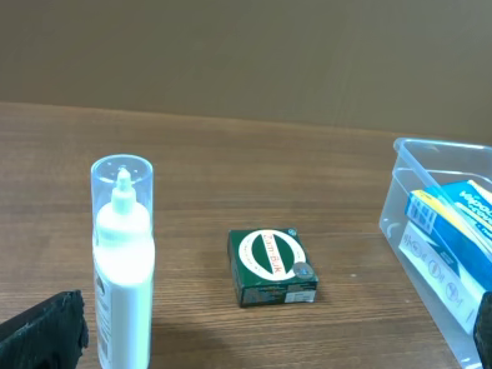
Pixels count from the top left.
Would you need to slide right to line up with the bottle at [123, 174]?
no
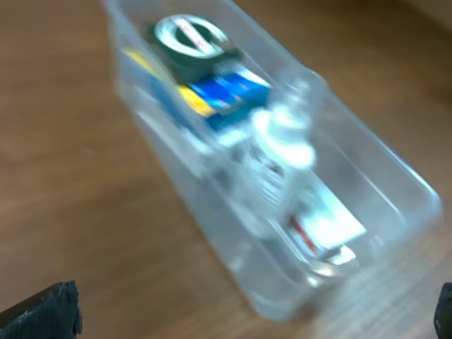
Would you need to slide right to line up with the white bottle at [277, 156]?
yes
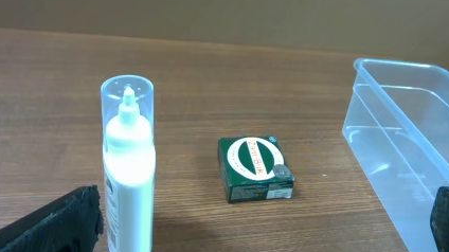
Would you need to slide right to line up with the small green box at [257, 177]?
no
